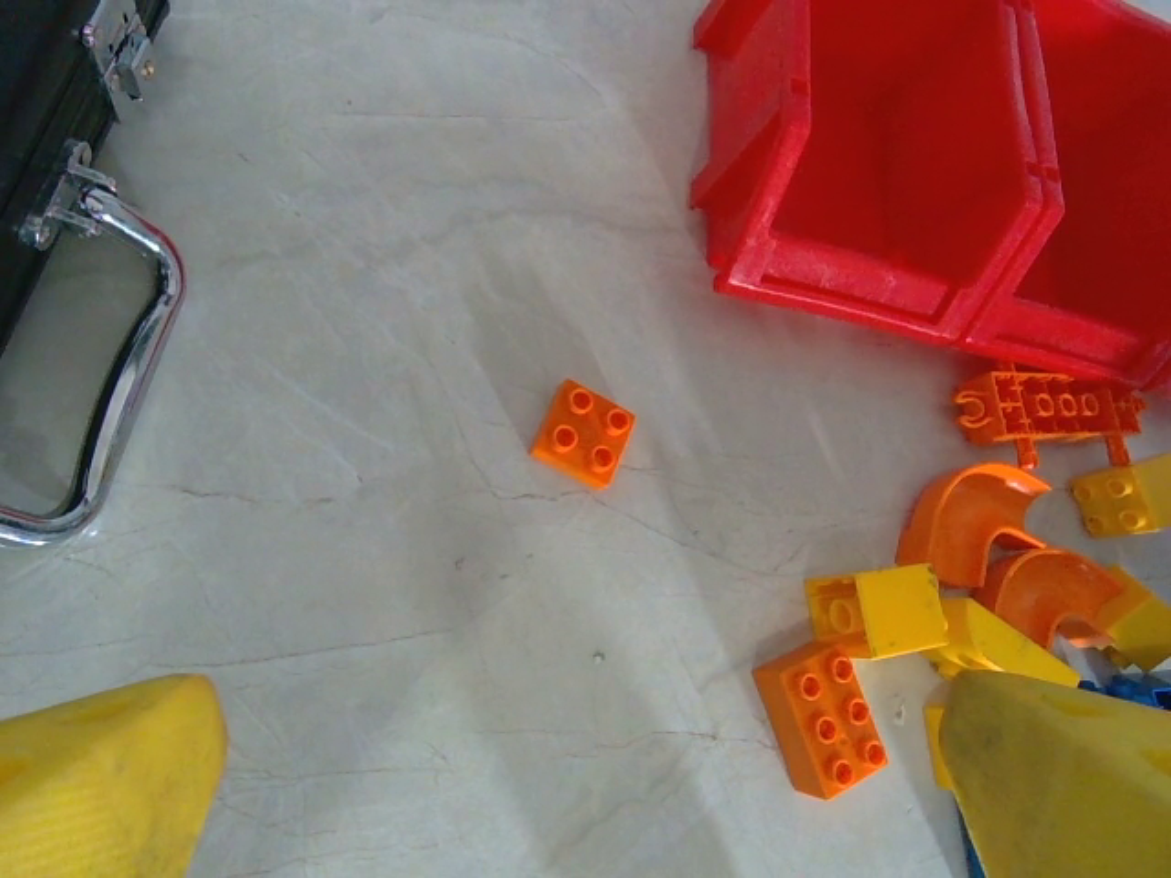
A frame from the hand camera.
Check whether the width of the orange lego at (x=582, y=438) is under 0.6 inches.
no

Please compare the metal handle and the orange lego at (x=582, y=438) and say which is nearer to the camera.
Closer: the metal handle

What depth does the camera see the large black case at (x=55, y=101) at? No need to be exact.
Its depth is about 8 inches.

